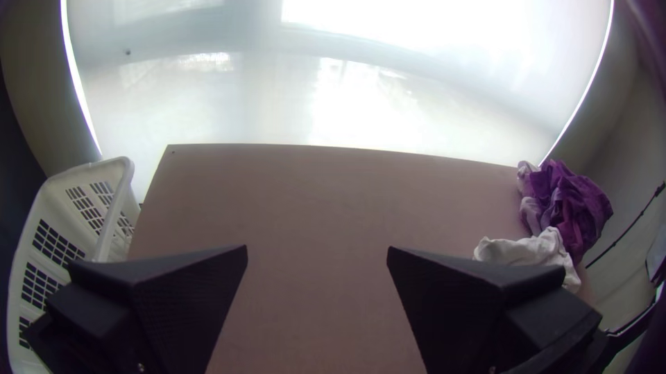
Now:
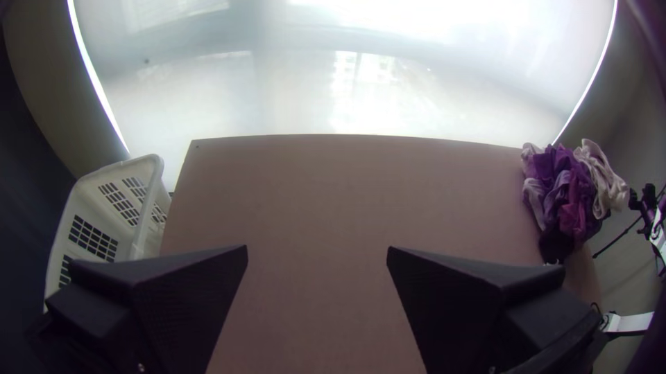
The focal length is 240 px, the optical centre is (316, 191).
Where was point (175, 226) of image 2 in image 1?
[144, 239]
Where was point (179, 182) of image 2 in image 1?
[150, 190]
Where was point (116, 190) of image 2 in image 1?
[83, 196]
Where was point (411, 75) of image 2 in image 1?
[404, 88]
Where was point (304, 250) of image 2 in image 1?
[293, 273]
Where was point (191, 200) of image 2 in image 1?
[163, 210]
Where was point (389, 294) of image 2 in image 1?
[391, 320]
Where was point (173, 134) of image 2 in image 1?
[149, 138]
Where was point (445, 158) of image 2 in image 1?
[440, 174]
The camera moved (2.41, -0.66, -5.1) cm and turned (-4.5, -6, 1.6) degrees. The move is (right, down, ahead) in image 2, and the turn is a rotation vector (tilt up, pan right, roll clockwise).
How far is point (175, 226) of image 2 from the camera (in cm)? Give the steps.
Same point in image 1: (144, 239)
Lens distortion: too large to triangulate
Depth by eye ~ 38.5 cm
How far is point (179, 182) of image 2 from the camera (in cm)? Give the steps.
Same point in image 1: (150, 190)
Lens distortion: too large to triangulate
Depth by eye ~ 44.2 cm
